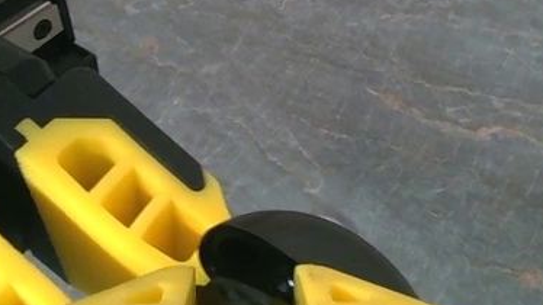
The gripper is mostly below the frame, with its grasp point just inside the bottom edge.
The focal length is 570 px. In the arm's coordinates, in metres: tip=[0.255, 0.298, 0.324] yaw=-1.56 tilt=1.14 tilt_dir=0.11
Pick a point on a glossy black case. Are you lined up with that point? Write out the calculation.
Glossy black case: pixel (283, 257)
Where the gripper would land if it went straight down: (247, 291)
Gap right in the image: about 0.007 m
Gap up in the image: about 0.003 m
Image right, in the arm's axes = (cos(yaw), sin(yaw)) = (cos(-1.56), sin(-1.56)) = (0.011, -1.000)
Image up, in the arm's axes = (-sin(yaw), cos(yaw)) = (1.000, 0.011)
Move = gap right * image right + gap up * image up = 0.007 * (0.011, -1.000) + 0.003 * (1.000, 0.011) = (0.003, -0.007) m
Goal = tip + move = (0.255, 0.298) + (0.003, -0.007) = (0.258, 0.291) m
Length of the move = sqrt(0.003^2 + (-0.007)^2) = 0.008 m
Lined up (within 0.02 m)? 0.008 < 0.02, so yes
